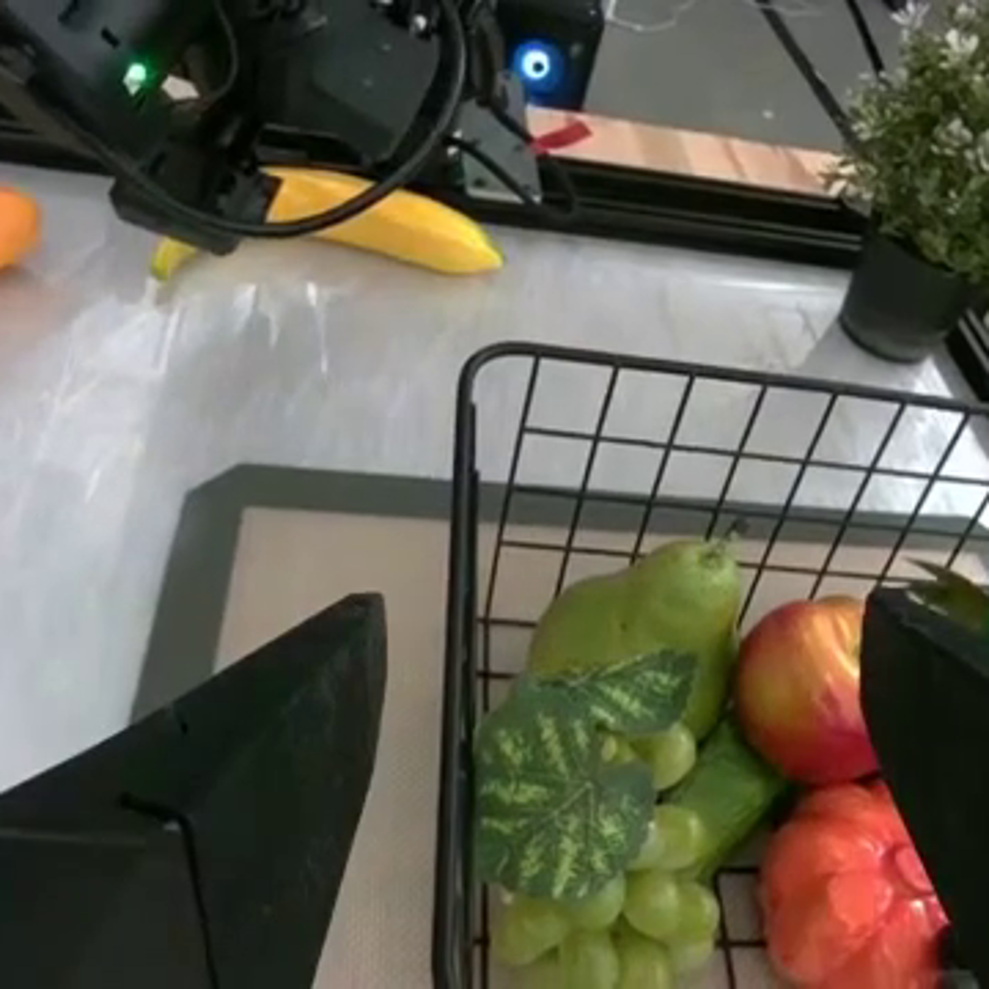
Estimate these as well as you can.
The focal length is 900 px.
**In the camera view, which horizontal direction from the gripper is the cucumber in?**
Right.

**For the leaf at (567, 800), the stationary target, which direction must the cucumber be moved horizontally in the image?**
Left.

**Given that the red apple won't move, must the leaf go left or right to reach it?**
Right.

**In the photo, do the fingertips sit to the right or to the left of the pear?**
Left.

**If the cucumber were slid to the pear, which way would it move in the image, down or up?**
Up.

